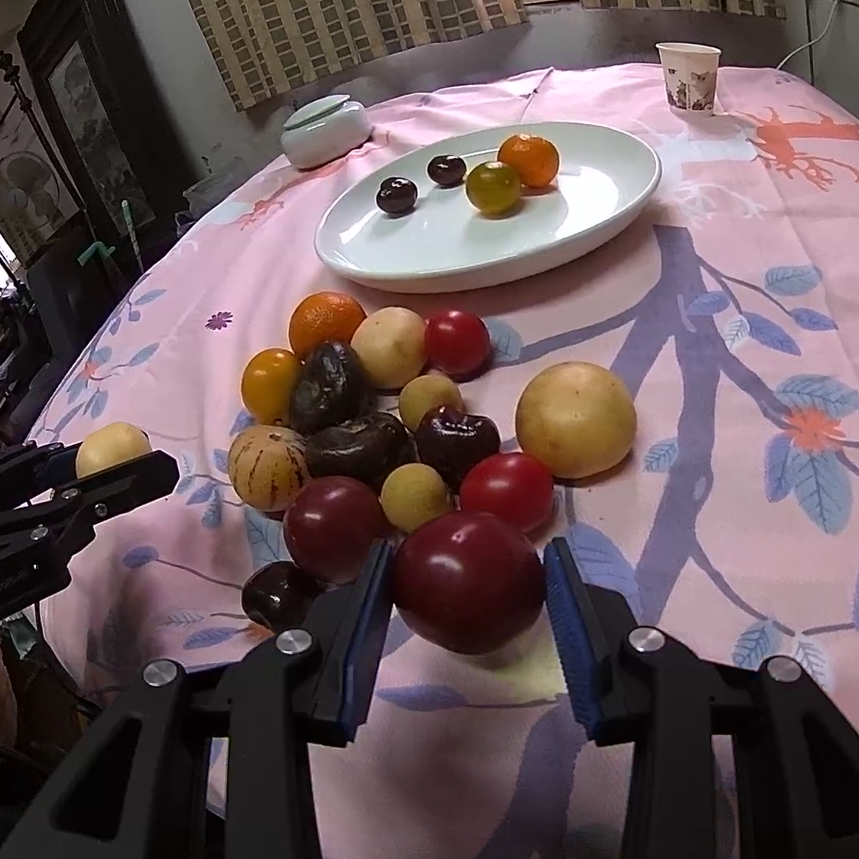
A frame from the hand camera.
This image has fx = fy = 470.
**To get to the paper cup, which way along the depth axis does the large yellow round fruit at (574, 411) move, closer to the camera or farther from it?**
Farther

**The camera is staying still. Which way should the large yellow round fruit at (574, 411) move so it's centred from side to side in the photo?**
Left

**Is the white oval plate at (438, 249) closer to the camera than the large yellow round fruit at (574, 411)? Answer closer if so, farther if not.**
Farther

